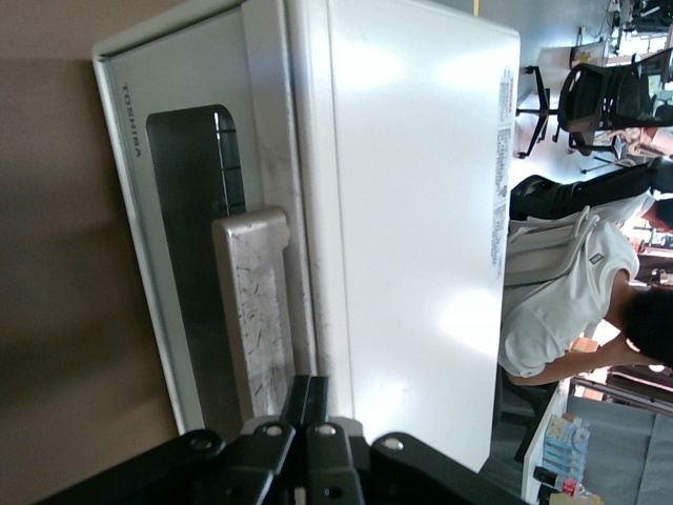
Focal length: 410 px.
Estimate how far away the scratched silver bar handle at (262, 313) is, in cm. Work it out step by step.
Actual size ≈ 2.5 cm
Edge pixels: (225, 319), (287, 310)
Size in the image = √((287 − 225)² + (319 − 310)²) = 63 px
Depth = focal length × actual size / size in the image = 410 × 2.5 / 63 = 16.3 cm
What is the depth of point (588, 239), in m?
1.185
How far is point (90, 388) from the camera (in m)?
0.296
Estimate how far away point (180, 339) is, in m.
0.284
